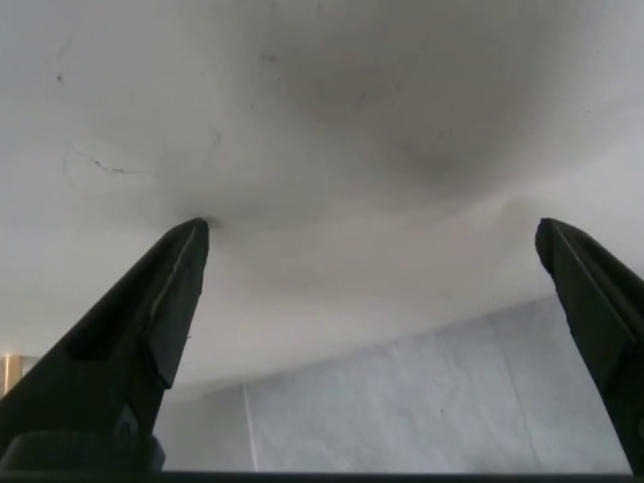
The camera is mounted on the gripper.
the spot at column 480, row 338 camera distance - 0.659 m
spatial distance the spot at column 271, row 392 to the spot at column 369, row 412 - 0.242 m
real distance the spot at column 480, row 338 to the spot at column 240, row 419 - 0.538 m
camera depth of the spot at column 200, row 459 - 0.825 m
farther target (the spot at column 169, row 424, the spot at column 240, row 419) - the spot at column 240, row 419
